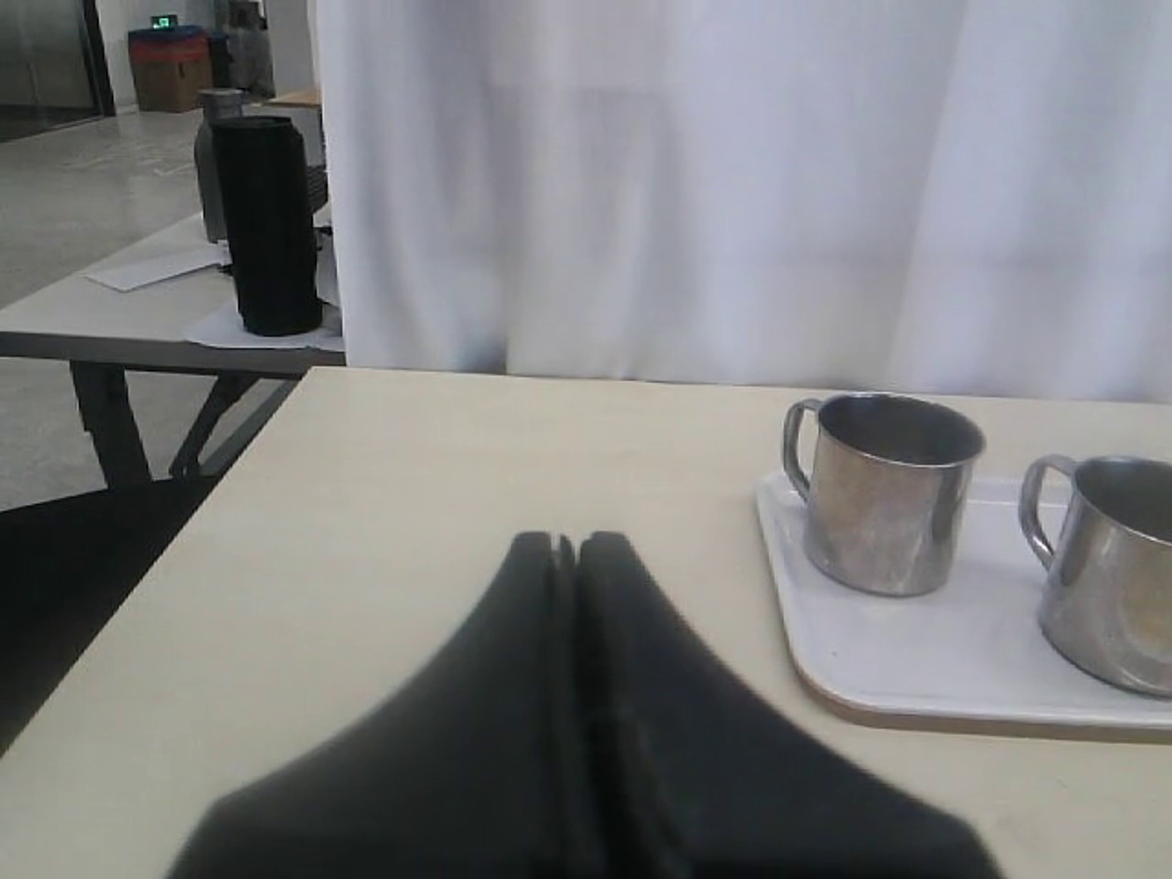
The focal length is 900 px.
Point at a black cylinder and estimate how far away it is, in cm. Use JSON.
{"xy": [259, 147], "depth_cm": 80.1}
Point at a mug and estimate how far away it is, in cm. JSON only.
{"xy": [885, 489], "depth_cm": 47.6}
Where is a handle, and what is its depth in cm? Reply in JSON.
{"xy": [1031, 535], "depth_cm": 52.0}
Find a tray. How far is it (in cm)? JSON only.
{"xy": [962, 651], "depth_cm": 46.2}
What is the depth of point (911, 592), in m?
0.50
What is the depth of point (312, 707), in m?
0.42
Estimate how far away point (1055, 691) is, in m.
0.44
